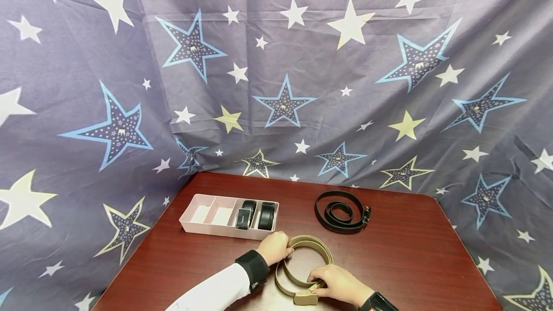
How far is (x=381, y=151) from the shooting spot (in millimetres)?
742

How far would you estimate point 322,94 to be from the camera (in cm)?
65.5

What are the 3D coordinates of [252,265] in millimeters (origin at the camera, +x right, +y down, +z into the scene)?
(-71, 262, 452)

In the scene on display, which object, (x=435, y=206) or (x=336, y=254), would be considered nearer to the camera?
(x=336, y=254)

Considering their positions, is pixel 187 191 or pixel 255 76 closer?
pixel 255 76

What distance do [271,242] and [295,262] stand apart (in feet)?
0.464

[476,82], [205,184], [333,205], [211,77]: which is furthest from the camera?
[205,184]

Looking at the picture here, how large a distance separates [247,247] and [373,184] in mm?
539

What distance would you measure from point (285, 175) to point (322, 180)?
0.511ft

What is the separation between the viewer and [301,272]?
57.5 centimetres

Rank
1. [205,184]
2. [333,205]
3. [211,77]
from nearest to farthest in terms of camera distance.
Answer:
[211,77] < [333,205] < [205,184]

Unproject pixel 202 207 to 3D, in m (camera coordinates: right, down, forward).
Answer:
(-0.292, 0.200, 0.737)

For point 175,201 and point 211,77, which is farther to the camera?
point 175,201

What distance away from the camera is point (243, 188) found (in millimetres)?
858

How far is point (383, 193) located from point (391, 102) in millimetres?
439

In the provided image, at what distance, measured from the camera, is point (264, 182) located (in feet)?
2.933

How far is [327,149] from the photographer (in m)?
0.788

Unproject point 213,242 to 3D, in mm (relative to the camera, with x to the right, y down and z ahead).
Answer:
(-224, 295, 647)

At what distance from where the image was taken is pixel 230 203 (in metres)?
0.737

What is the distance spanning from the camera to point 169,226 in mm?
687

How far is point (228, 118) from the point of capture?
2.379 ft

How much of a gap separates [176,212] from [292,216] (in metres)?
0.408

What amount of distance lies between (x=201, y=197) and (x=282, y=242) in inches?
13.54
